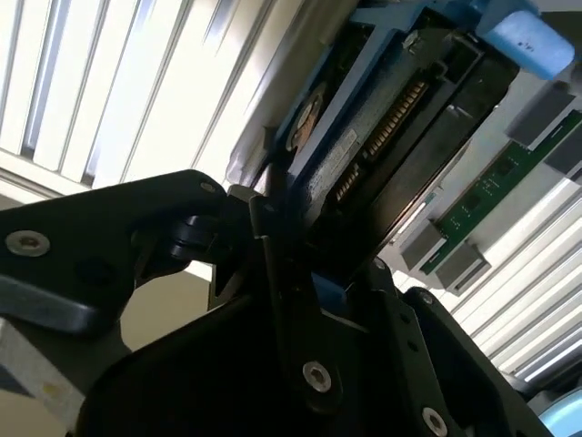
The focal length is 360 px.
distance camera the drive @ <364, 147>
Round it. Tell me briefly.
10 cm, roughly.

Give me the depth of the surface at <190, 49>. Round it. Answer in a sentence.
The camera is 21 cm from the surface at <190, 49>.

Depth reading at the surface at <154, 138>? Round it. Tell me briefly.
About 24 cm from the camera.

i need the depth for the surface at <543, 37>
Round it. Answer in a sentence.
I'd estimate 8 cm.

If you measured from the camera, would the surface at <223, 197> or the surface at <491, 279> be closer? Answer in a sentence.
The nearer one is the surface at <223, 197>.

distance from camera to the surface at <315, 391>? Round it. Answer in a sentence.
The surface at <315, 391> sits about 6 cm away.

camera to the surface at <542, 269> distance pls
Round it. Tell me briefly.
30 cm, roughly.

